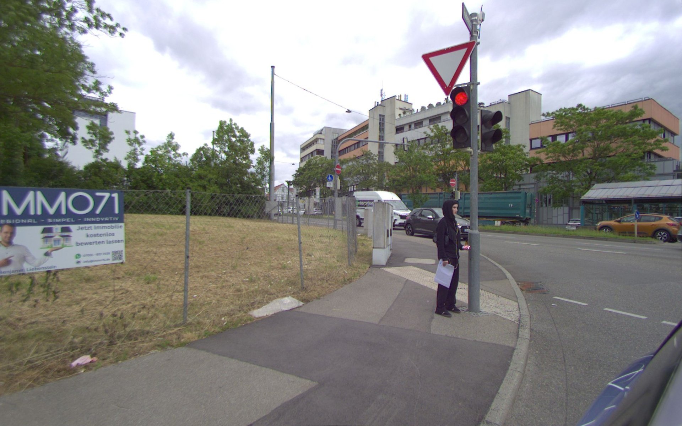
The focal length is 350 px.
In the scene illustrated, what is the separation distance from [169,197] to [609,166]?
41.8 meters

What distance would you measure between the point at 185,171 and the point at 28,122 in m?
9.05

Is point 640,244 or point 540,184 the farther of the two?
point 540,184

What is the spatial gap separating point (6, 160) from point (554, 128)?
192ft

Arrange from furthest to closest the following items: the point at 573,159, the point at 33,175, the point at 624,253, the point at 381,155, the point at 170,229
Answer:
the point at 381,155, the point at 573,159, the point at 33,175, the point at 624,253, the point at 170,229

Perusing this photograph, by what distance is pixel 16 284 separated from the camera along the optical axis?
449cm

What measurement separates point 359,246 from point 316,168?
211ft

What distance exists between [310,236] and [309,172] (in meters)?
63.8

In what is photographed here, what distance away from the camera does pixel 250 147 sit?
26498mm

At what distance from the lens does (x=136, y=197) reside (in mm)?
20834

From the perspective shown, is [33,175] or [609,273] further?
[33,175]

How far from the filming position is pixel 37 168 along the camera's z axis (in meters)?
19.7

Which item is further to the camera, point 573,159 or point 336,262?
point 573,159

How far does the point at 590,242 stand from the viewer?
49.4 feet

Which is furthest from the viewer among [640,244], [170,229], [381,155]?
[381,155]

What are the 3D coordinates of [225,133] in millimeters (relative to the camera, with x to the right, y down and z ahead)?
(-8151, -5333, 25980)

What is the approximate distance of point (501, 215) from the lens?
34.2 metres

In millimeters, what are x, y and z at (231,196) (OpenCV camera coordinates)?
(-7120, -819, 23805)

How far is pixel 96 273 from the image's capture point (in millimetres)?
5195

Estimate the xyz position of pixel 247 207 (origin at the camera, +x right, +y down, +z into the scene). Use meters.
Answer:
(-6.21, -0.13, 24.45)

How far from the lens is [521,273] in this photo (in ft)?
25.8

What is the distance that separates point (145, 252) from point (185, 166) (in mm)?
19538

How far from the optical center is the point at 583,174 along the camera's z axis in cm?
3703
